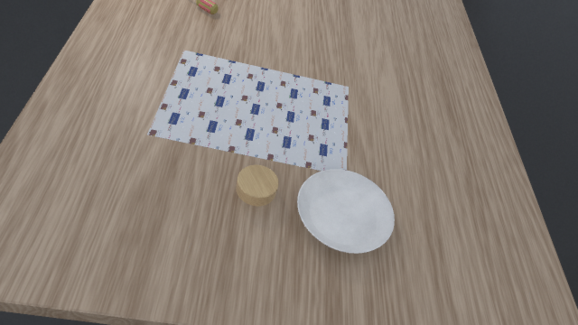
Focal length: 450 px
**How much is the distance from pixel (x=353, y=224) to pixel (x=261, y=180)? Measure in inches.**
Approximately 5.5 inches

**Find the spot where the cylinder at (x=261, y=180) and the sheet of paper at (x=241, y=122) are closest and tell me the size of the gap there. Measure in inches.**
Approximately 1.2 inches

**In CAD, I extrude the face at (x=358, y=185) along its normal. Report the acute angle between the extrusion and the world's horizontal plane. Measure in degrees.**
Approximately 58°

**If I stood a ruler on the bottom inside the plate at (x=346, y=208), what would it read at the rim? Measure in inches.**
Approximately 0.6 inches

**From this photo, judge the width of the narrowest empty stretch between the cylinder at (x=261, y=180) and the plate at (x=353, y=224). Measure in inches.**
Approximately 1.1 inches

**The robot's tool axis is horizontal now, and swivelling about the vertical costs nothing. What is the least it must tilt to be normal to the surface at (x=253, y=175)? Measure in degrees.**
Approximately 90°

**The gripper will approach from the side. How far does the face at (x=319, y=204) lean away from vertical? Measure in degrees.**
Approximately 90°

